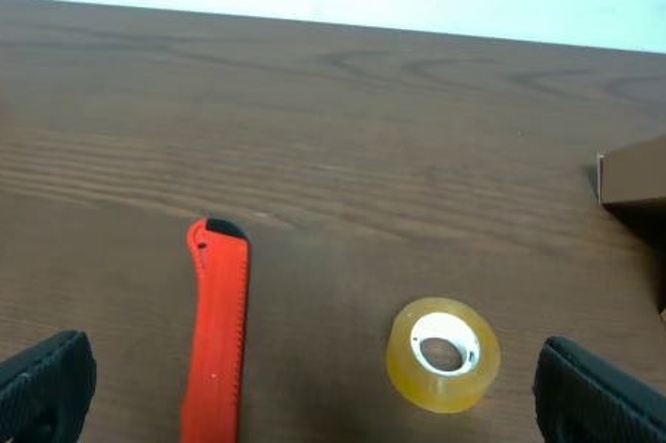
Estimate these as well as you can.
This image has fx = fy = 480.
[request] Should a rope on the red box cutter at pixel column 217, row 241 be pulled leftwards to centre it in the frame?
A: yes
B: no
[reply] B
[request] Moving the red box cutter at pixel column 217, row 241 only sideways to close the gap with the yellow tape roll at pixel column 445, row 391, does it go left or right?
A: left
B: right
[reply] B
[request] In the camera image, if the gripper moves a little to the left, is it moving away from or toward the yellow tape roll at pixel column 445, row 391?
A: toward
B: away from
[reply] B
